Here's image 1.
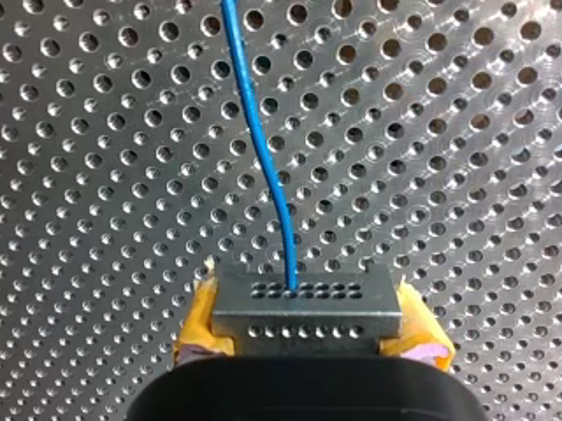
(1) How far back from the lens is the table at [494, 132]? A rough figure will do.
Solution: It's roughly 26 centimeters from the lens.
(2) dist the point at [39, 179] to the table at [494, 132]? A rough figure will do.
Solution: I get 24 centimeters.
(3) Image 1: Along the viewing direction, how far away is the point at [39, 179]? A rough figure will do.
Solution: It's about 30 centimeters away.
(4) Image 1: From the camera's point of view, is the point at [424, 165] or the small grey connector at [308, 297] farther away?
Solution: The point at [424, 165] is the more distant one.
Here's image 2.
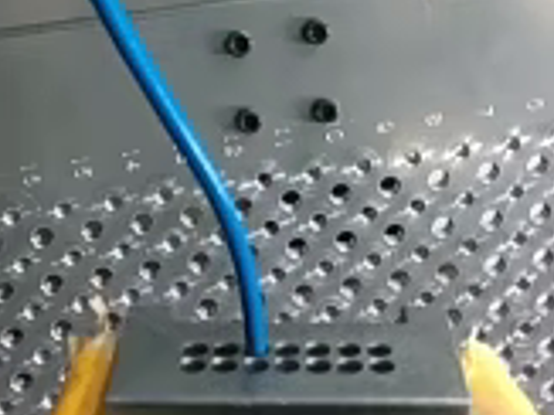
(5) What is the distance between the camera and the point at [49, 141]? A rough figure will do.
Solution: The point at [49, 141] sits about 39 centimeters away.
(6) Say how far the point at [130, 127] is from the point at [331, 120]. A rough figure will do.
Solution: Approximately 8 centimeters.
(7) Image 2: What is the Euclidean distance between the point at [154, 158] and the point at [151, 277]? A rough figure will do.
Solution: About 5 centimeters.
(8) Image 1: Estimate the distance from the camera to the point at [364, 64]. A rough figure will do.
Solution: It's 25 centimeters away.
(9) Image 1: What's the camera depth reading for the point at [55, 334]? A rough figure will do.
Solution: 37 centimeters from the camera.
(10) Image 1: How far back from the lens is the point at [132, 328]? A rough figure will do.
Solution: 36 centimeters or so.
